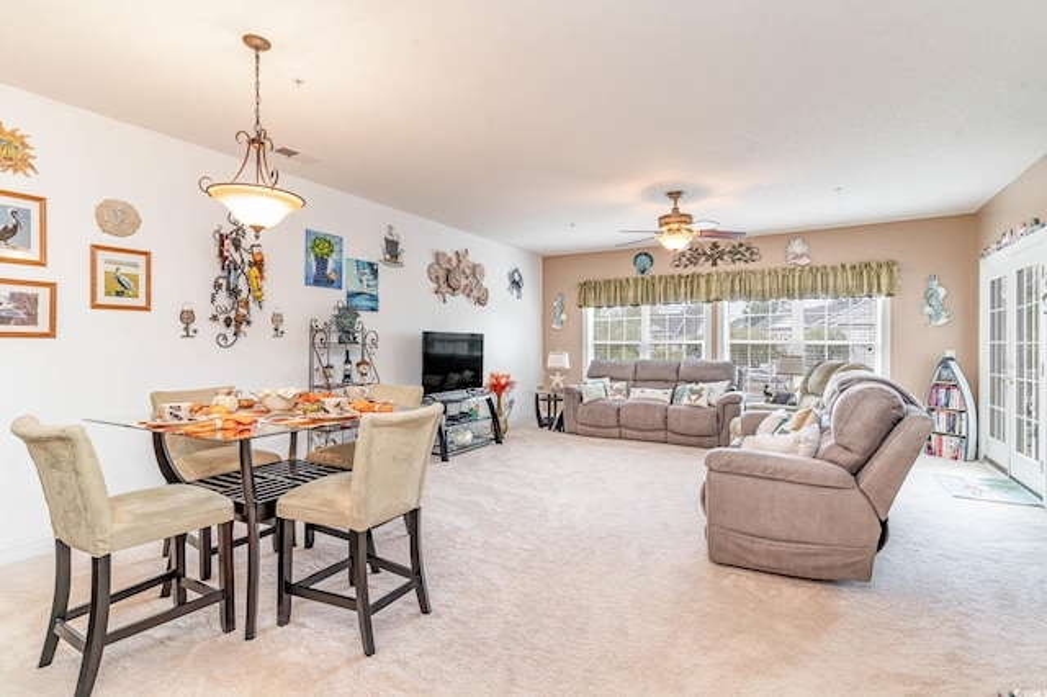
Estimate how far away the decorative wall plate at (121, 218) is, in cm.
345.7
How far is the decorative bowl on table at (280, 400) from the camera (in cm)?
260.5
